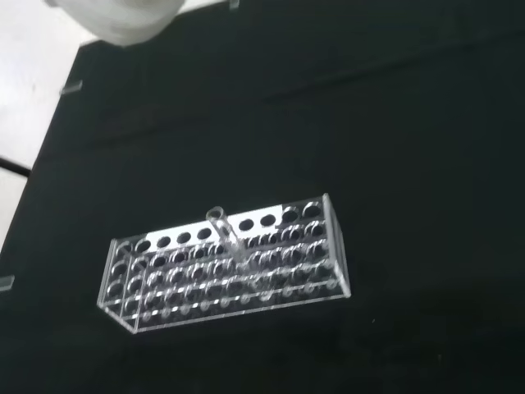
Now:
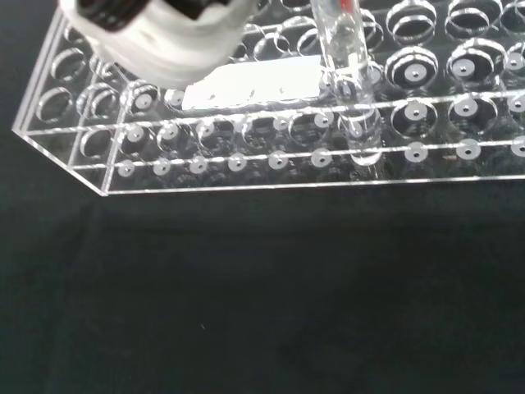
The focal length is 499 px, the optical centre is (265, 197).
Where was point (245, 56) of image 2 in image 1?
[203, 255]
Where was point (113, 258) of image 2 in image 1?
[143, 365]
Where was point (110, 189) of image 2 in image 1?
[138, 328]
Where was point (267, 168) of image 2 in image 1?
[220, 307]
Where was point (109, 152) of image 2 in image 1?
[137, 309]
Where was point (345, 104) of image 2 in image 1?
[247, 275]
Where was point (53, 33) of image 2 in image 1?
[111, 253]
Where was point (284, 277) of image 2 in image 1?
[231, 360]
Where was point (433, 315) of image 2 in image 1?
[298, 366]
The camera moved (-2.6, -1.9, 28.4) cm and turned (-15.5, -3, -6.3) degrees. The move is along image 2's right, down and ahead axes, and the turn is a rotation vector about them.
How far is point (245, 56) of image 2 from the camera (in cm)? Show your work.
Same point in image 1: (203, 255)
Lens distortion: small
Without the rotation = (203, 255) rotated by (15.5, 3, 6.3) degrees = (231, 114)
Parallax in y = 114 - 56 = 58 px
Pixels from centre = 114 - 197 = -83 px
Depth = (focal length * move down - pixels from centre * move ahead) / parallax = (499 * (-1.9) - (-83) * 28.4) / 58 = (-948.1 - (-2357.2)) / 58 = 1409.1 / 58 = 24.3 cm
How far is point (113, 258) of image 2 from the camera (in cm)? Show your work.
Same point in image 1: (143, 365)
Lens distortion: small
Without the rotation = (143, 365) rotated by (15.5, 3, 6.3) degrees = (166, 211)
Parallax in x = 166 - 113 = 53 px
Pixels from centre = 166 - 265 = -99 px
Depth = (focal length * move right - pixels from centre * move ahead) / parallax = (499 * (-2.6) - (-99) * 28.4) / 53 = (-1297.4 - (-2811.6)) / 53 = 1514.2 / 53 = 28.6 cm
